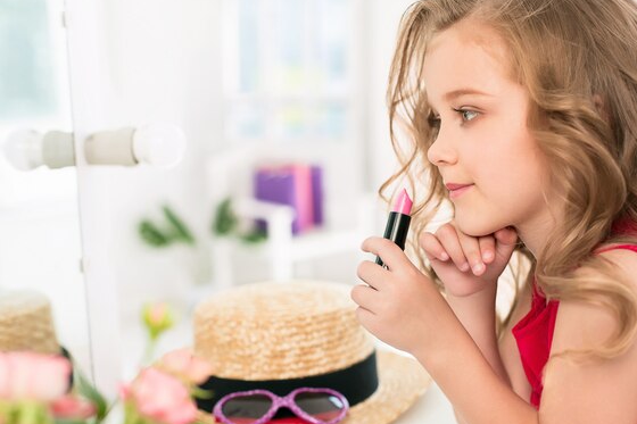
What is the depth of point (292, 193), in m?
3.01
